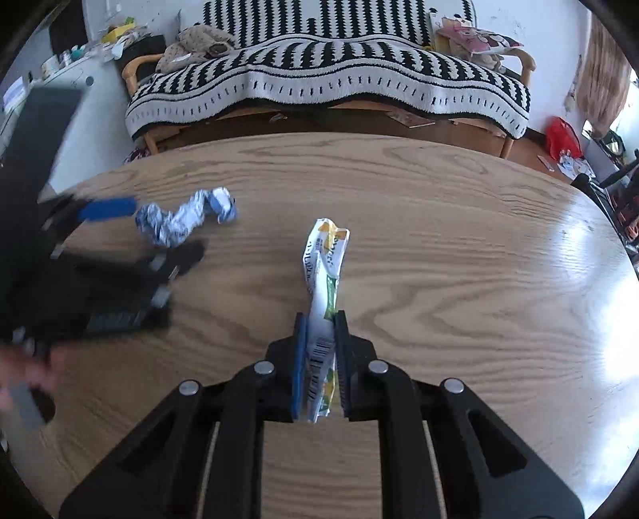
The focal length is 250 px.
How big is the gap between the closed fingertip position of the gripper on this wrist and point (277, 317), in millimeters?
26

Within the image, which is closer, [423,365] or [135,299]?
[135,299]

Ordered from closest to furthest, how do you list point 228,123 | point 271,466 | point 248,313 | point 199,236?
point 271,466 → point 248,313 → point 199,236 → point 228,123

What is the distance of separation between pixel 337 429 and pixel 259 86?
847mm

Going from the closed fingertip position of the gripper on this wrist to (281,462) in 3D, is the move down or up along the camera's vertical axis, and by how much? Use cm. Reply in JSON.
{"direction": "down", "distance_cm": 6.0}

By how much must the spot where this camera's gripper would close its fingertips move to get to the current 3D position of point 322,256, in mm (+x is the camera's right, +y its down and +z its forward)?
(0, -39, 6)

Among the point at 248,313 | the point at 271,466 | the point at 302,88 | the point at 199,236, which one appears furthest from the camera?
the point at 302,88

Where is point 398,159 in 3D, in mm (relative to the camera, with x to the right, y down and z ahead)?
(75, -98, 212)

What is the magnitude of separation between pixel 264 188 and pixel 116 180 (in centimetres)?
25.4

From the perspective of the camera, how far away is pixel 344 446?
0.092 metres

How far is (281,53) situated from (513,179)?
76.9cm

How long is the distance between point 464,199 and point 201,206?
20.8cm

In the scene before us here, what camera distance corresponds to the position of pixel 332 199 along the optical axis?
0.182 meters

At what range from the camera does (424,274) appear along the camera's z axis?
14.3 centimetres

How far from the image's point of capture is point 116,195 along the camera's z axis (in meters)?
0.223

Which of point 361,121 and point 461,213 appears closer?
point 461,213

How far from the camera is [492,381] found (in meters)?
0.101

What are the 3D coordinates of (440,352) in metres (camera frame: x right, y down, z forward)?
(0.065, 0.049, 0.115)

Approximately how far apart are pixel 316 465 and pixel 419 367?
72 millimetres

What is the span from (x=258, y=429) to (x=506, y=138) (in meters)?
1.181

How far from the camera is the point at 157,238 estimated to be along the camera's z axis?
0.142 m

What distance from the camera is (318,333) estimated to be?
0.374 feet

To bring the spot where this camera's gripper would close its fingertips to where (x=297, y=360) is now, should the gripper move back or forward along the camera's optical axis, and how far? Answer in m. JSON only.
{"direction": "back", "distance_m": 0.045}

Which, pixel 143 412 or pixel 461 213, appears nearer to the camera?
pixel 143 412

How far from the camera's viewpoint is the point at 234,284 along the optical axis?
145mm

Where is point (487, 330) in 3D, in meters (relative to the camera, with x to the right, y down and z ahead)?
(0.100, 0.041, 0.118)

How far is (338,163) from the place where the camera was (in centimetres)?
20.8
